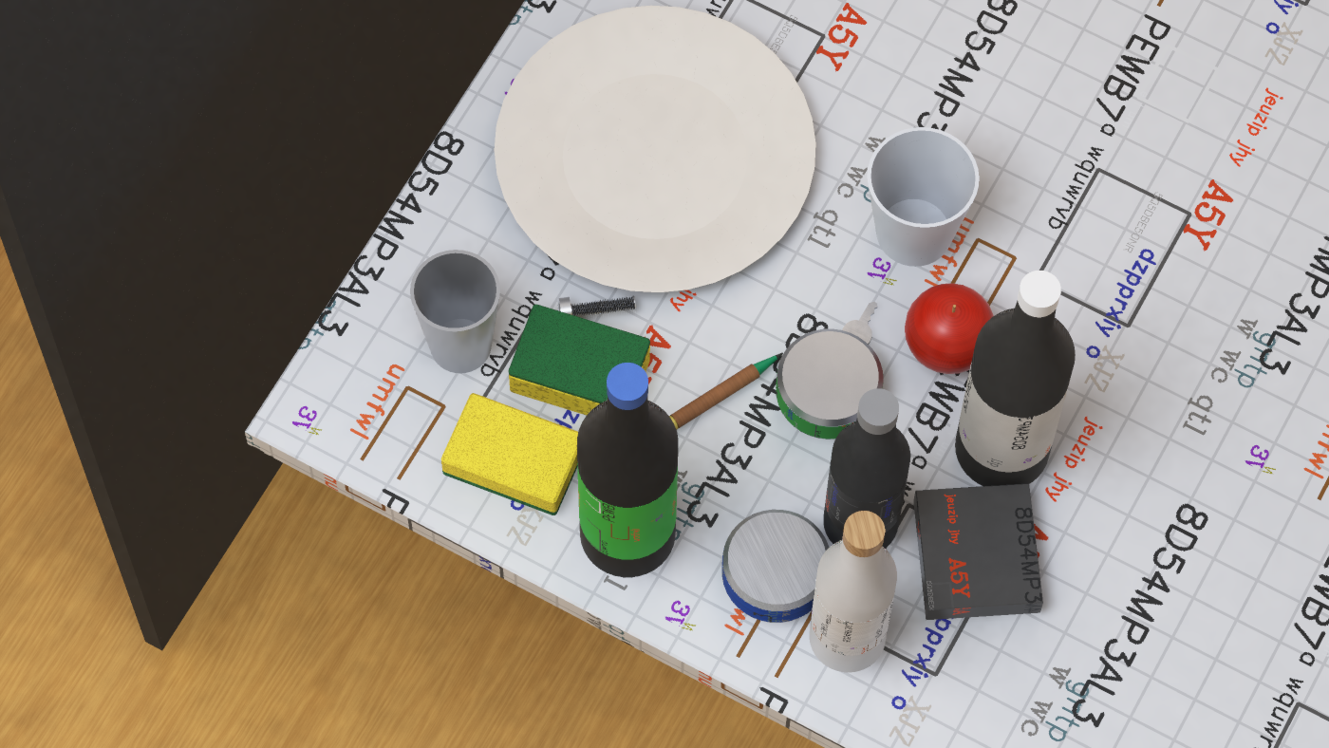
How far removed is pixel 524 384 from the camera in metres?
2.97

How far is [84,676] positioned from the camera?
12.085 feet

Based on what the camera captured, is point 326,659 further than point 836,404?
Yes

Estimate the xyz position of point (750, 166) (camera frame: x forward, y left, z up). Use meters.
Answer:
(3.075, -0.071, 0.171)

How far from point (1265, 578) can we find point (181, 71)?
37.50 inches

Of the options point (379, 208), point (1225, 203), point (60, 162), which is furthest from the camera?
point (379, 208)

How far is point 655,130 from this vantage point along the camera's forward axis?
10.132ft

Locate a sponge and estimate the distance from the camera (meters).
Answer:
(570, 359), 2.966 meters

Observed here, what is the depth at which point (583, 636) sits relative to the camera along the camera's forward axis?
3705 mm

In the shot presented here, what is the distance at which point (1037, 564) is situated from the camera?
2.92 metres

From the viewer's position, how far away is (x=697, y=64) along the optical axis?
122.39 inches

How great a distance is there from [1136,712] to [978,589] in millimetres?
155

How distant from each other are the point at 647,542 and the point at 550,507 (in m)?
0.10

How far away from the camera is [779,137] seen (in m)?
3.08

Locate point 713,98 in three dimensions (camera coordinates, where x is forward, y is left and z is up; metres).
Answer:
(3.101, -0.041, 0.230)

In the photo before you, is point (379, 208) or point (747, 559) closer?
point (747, 559)

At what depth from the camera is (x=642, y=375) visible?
2.68 m

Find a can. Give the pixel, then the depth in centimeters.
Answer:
[826, 381], 296.5 centimeters

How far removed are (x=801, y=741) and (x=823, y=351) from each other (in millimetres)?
785
